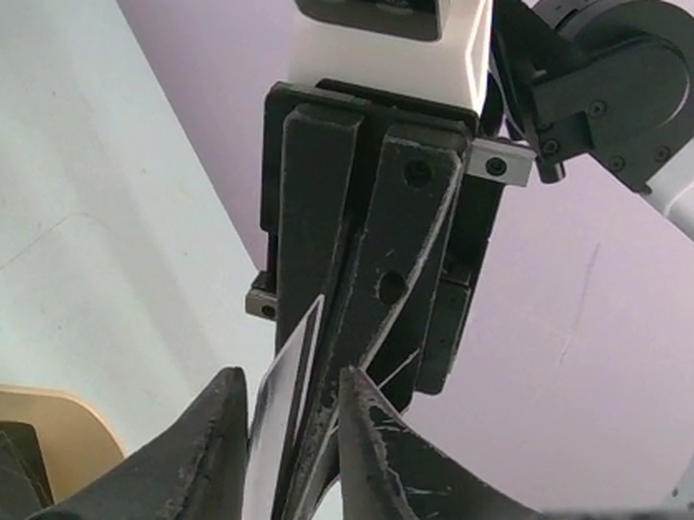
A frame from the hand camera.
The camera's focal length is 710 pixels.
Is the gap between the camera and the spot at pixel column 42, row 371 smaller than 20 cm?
Nope.
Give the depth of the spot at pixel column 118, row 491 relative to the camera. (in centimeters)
7.9 cm.
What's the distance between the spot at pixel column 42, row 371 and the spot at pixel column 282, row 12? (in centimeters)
47.1 cm.
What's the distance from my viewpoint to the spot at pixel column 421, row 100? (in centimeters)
20.9 cm.
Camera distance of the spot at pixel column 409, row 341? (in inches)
9.2 in.
